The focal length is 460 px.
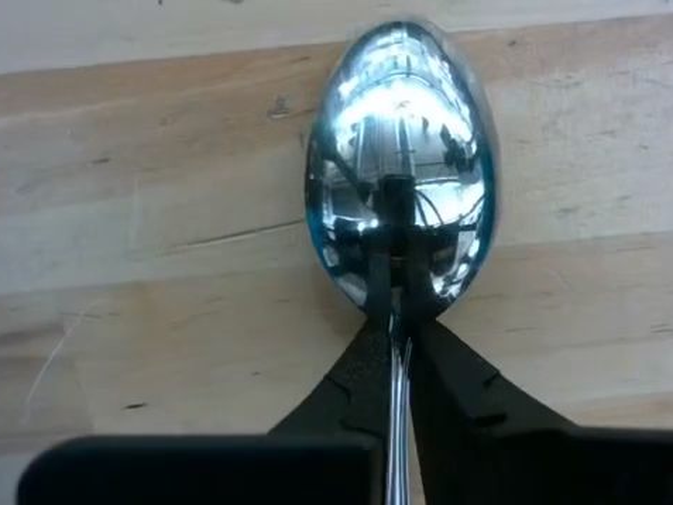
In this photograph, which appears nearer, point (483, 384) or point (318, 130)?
point (483, 384)

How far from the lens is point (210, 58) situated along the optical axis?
91 mm

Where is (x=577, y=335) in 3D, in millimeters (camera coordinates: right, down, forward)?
(59, 20, 109)

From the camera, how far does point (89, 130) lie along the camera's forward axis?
0.314 ft

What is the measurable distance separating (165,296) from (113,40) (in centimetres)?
5.5

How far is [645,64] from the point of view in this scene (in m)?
0.09

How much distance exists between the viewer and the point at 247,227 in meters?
0.10

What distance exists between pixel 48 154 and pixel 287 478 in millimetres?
92

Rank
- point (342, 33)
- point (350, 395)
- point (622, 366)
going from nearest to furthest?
point (350, 395)
point (342, 33)
point (622, 366)

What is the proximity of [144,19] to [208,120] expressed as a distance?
0.85 inches

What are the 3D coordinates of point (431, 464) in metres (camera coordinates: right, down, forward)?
(0.016, 0.035, 0.075)

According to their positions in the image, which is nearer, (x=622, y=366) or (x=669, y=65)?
(x=669, y=65)

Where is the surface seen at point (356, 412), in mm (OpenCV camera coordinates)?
(3, 22, 63)

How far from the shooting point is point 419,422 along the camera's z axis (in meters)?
0.08

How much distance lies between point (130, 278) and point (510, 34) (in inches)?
3.79

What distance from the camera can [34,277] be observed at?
10.6cm

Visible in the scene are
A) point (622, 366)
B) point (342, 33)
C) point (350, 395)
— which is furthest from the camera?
point (622, 366)

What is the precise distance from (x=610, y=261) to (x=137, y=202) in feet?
0.35

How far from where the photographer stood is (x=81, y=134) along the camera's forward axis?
0.10m

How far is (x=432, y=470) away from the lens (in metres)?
0.07

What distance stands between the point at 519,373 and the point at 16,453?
0.13 meters

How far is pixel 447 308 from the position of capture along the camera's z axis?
97 millimetres
